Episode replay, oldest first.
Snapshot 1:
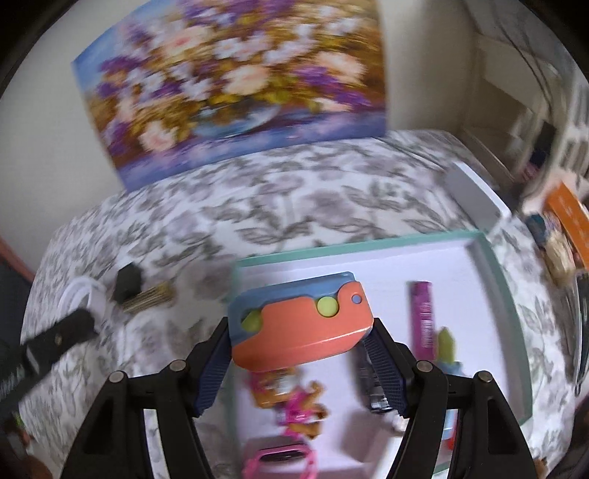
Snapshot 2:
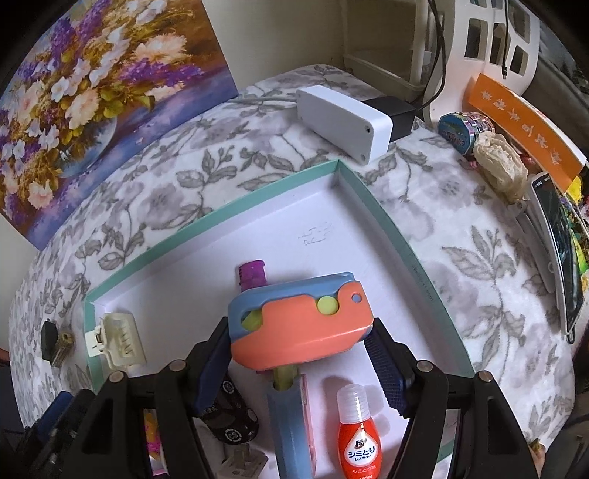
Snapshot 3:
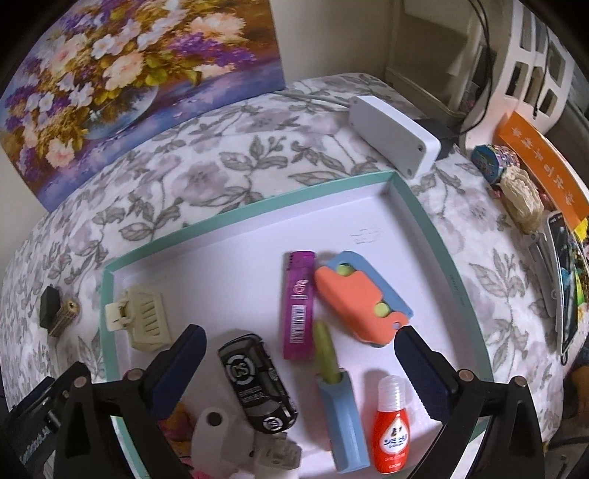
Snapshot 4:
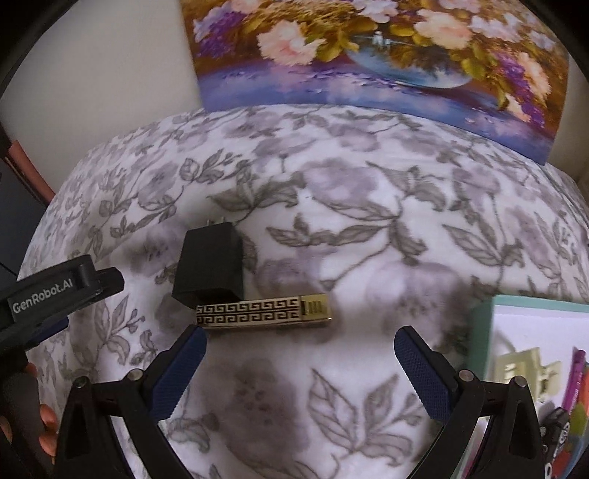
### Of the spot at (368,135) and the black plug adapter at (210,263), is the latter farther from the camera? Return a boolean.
False

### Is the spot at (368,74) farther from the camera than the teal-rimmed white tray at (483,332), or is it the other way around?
The spot at (368,74)

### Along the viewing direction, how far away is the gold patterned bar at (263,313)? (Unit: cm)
11.7cm

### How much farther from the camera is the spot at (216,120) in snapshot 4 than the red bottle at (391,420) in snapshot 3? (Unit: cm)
18.5cm

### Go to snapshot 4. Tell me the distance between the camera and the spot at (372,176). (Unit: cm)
17.5cm

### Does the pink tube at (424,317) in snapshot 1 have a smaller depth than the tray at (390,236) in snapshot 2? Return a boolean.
False

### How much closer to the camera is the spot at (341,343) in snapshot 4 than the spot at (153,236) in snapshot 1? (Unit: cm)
17.9cm

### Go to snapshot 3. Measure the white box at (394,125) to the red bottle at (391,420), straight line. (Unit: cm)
24.6cm

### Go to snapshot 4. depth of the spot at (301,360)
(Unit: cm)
11.7cm

